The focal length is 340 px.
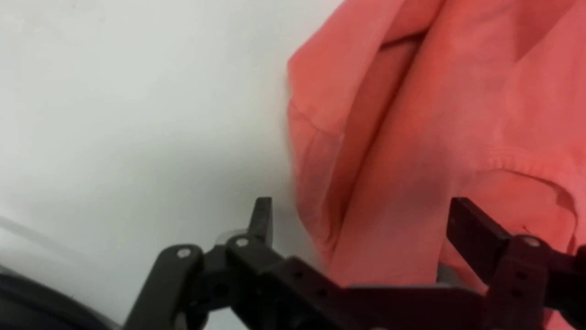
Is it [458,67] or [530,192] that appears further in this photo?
[530,192]

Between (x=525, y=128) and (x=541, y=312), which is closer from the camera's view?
(x=541, y=312)

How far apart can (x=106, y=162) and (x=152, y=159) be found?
20 millimetres

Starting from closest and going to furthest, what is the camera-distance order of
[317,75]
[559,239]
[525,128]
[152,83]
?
[317,75]
[152,83]
[525,128]
[559,239]

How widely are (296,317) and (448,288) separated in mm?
45

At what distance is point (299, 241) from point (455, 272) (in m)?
0.092

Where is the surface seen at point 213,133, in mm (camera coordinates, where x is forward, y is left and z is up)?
(154, 37, 15)

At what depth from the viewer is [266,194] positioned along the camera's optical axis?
16.9 cm

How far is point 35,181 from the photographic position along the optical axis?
149 mm

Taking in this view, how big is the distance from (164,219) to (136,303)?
0.081m

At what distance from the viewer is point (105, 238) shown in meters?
0.164

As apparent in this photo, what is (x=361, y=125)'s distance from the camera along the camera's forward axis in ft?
0.484

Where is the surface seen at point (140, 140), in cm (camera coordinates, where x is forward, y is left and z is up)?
(15.0, 6.9, 1.1)

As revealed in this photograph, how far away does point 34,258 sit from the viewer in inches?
6.36

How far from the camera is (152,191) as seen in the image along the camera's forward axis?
15.9 cm

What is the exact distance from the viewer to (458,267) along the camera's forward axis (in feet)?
0.626

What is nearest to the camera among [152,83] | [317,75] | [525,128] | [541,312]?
[541,312]

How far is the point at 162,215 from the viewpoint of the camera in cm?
16.4

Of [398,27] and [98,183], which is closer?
[398,27]

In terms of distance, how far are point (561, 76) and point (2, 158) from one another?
0.253m

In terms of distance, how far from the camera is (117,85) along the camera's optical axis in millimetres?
141

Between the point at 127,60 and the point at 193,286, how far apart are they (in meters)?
0.096

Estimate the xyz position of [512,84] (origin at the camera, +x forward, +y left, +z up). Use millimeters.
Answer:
(155, -100, 38)
